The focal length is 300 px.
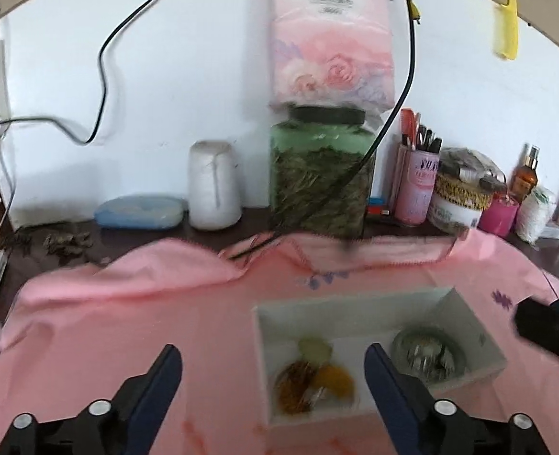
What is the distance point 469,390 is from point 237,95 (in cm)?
42.6

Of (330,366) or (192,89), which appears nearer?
(330,366)

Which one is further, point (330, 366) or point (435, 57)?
point (435, 57)

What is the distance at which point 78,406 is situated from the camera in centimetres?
15.8

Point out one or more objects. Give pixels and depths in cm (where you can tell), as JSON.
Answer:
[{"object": "white roll", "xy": [213, 190], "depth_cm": 37.6}, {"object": "green glass jar", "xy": [321, 176]}, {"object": "white open box", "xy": [374, 317], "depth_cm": 23.3}]

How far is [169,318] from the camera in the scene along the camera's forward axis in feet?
0.821

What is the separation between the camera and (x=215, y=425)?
16.3cm

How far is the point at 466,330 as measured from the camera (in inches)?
8.22

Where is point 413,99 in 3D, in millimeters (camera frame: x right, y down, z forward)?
(209, -208, 400)

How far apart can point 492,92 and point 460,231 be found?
0.896ft

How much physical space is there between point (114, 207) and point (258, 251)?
0.277 meters

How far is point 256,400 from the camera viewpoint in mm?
184

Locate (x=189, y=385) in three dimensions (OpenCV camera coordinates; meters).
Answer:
(-0.068, 0.117, 0.191)

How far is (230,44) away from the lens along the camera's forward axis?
348 mm

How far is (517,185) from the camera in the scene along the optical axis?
45.6 cm

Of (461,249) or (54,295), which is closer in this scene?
(54,295)

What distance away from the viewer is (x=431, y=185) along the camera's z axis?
1.326 ft

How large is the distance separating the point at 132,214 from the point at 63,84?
0.832ft
